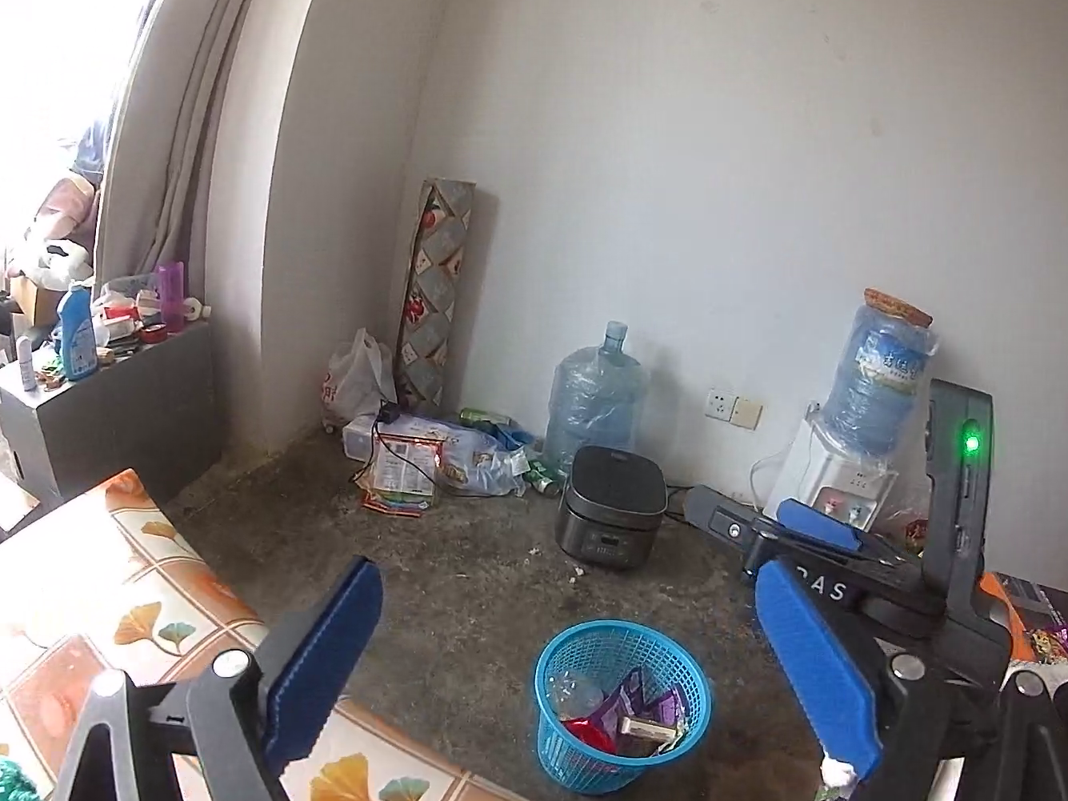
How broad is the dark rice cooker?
It's about 22.9 centimeters across.

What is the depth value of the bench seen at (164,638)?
23.5 centimeters, roughly.

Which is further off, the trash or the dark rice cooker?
That's the dark rice cooker.

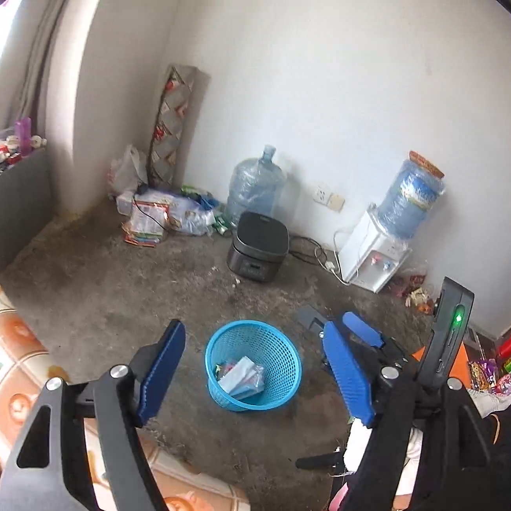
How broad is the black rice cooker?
It's about 21.9 centimeters across.

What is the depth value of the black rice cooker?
93.1 centimeters, roughly.

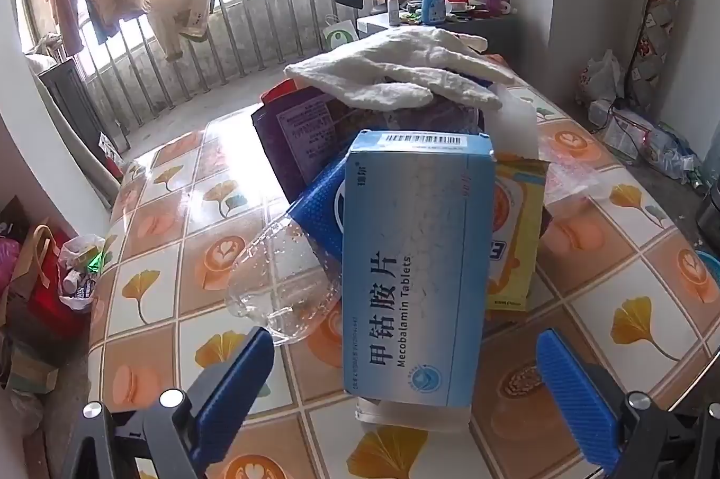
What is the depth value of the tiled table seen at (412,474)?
15.3 centimeters, roughly.

